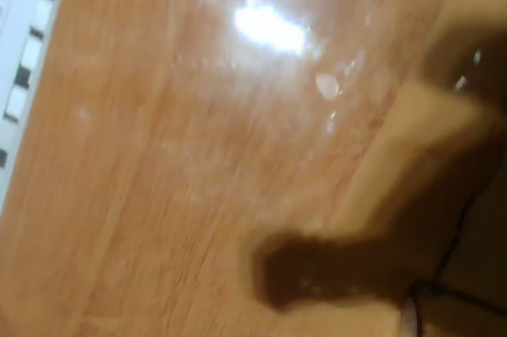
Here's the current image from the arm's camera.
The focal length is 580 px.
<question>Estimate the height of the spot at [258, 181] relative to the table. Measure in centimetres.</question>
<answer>The spot at [258, 181] is 0.0 centimetres above the table.</answer>
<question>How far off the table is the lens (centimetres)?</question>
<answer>The lens's height over the table is 28.6 centimetres.</answer>
